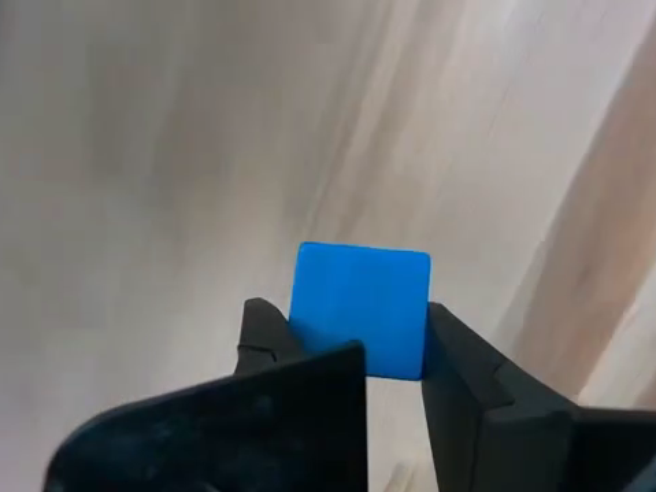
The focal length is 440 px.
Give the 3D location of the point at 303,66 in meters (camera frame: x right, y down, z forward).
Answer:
(-0.007, -0.054, 0.136)

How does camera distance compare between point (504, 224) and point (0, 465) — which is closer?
point (504, 224)

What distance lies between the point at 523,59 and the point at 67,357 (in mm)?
182

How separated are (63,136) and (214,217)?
0.166 feet

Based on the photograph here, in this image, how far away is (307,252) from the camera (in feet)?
0.312

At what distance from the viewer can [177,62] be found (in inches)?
5.42

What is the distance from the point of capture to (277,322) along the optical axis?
0.088m

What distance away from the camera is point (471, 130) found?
0.452 ft

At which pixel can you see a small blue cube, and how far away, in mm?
[359, 304], 92 mm

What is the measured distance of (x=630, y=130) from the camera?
0.443 feet

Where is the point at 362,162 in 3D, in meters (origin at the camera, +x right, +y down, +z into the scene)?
(0.011, -0.027, 0.142)

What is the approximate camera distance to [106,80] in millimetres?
140

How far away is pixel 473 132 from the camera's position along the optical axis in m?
0.138

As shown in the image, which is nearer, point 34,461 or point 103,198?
point 103,198

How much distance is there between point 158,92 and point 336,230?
0.225ft

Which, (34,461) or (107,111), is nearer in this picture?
(107,111)

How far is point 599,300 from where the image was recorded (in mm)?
150

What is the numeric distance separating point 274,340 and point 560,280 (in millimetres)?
114
